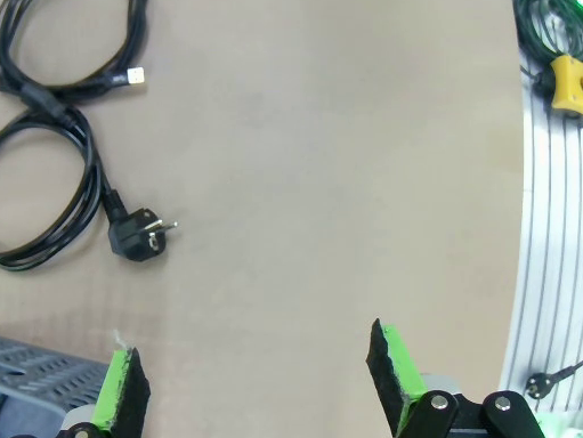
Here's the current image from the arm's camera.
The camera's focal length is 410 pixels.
What's the z-distance of the yellow emergency-stop box at (571, 78) from the camera? Roughly is fine.
17 inches
What's the z-distance of the spot at (291, 357) from the camera? Roughly is fine.
12 inches
What's the z-distance of the round black plug at (136, 236) from the camera? Roughly is fine.
11 inches
